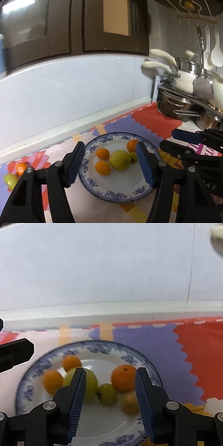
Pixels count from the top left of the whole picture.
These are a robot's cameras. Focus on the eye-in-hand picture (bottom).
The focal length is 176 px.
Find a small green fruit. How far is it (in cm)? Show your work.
Pixel: (107, 394)
Edge pixels: (97, 394), (117, 394)
Size in the image = 117 − 97 = 20 px
Real size ≈ 2.6 cm
Depth = focal length × real size / size in the image = 176 × 2.6 / 20 = 22.9 cm
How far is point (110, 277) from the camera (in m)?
0.327
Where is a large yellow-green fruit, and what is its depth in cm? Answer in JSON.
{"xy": [91, 381], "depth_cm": 21.6}
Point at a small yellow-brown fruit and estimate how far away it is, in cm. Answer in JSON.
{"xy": [130, 402], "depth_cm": 20.8}
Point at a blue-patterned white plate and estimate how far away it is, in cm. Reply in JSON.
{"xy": [107, 445], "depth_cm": 16.9}
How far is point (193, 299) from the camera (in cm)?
35.0
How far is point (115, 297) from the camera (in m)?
0.352
